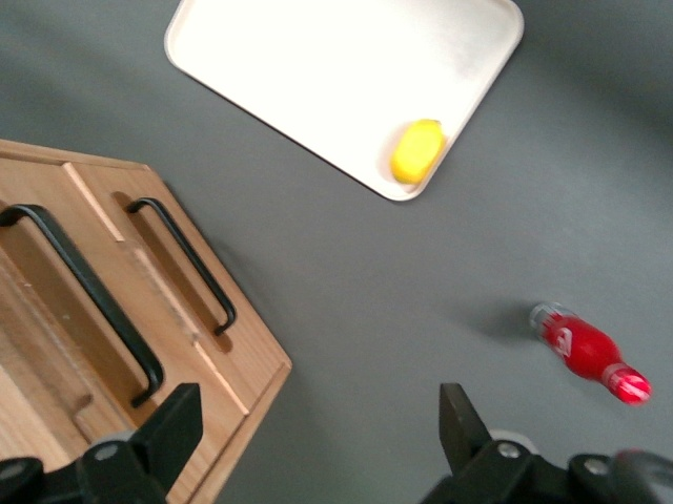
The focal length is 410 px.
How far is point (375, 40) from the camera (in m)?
0.497
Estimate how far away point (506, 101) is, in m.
0.491
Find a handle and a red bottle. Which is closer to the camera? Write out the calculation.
Handle: pixel (59, 240), depth ≈ 28.1 cm
Red bottle: pixel (587, 351), depth ≈ 39.9 cm
Depths: 28.1 < 39.9
Closer: handle
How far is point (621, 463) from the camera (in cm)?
9.3
